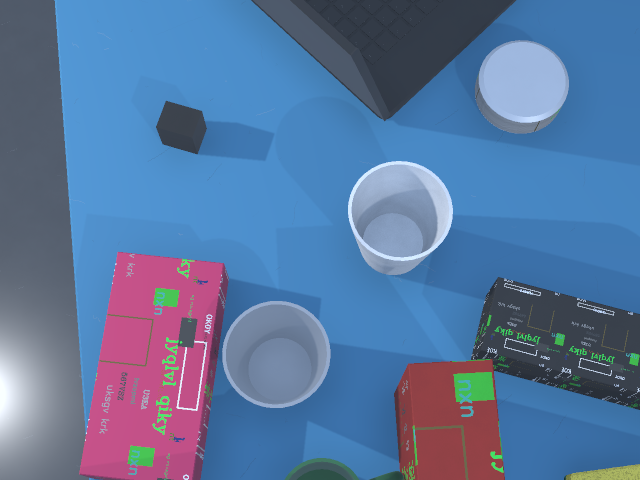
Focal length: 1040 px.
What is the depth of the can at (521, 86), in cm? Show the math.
Actual size ~ 8.8 cm
Endpoints: (507, 131), (536, 43)
Size in pixels = sqrt((536 - 507)**2 + (131 - 43)**2) = 93 px
Distance = focal length * actual size / size in pixels = 1040 * 8.8 / 93 = 98.4 cm
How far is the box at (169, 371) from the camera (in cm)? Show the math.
Actual size ~ 9.9 cm
Endpoints: (99, 362), (214, 378)
Size in pixels = sqrt((214 - 99)**2 + (378 - 362)**2) = 116 px
Distance = focal length * actual size / size in pixels = 1040 * 9.9 / 116 = 88.8 cm
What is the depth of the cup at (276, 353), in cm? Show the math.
Actual size ~ 8.9 cm
Endpoints: (238, 392), (314, 316)
Size in pixels = sqrt((314 - 238)**2 + (392 - 316)**2) = 107 px
Distance = focal length * actual size / size in pixels = 1040 * 8.9 / 107 = 86.5 cm
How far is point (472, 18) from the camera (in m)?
1.02
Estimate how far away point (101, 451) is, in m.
0.86
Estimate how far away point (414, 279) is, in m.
0.95
